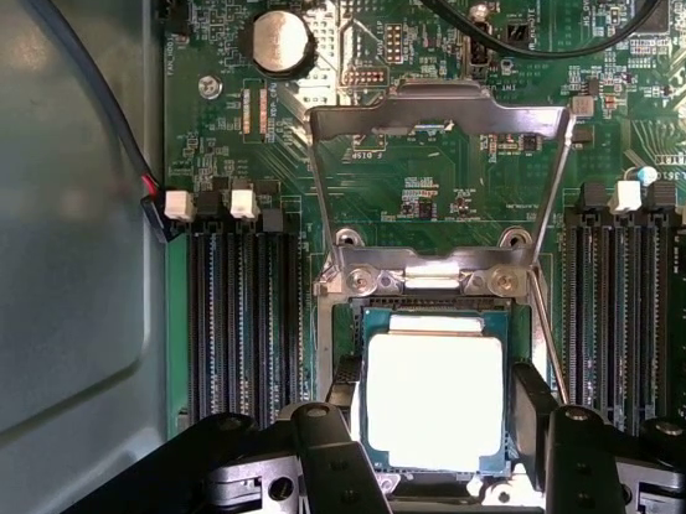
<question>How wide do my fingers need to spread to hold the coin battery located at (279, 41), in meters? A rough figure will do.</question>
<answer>about 0.02 m</answer>
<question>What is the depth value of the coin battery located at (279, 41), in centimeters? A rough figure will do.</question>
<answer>about 16 cm</answer>
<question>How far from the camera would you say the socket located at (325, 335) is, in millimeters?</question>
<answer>about 162 mm</answer>
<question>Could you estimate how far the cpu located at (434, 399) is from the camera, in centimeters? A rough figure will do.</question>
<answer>about 15 cm</answer>
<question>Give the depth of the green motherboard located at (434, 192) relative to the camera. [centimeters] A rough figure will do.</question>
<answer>about 16 cm</answer>
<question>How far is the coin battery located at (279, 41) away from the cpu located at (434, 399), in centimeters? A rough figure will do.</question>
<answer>about 13 cm</answer>
